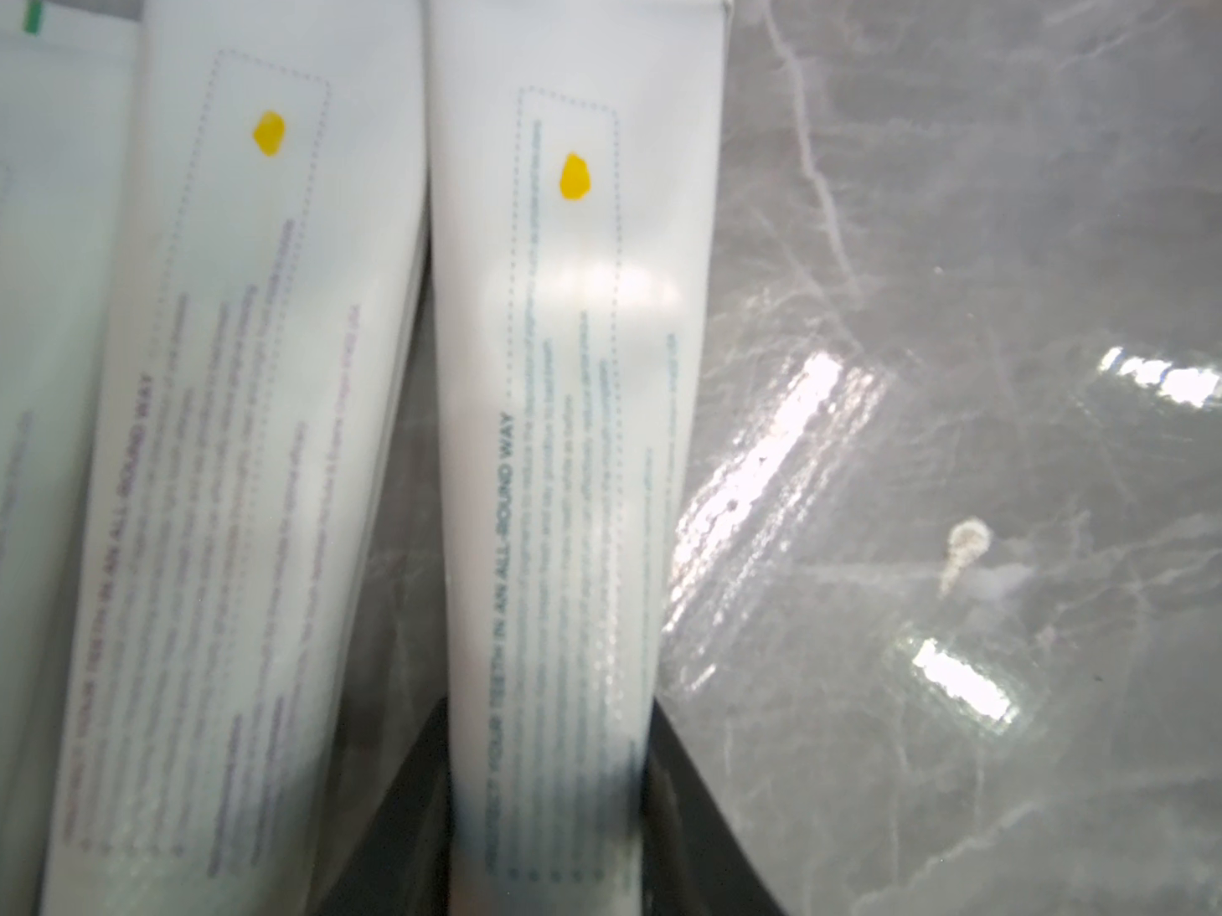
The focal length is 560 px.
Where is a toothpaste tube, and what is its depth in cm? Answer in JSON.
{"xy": [570, 433], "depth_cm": 8.3}
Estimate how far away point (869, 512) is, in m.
0.10
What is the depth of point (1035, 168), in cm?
10.3
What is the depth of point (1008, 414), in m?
0.10
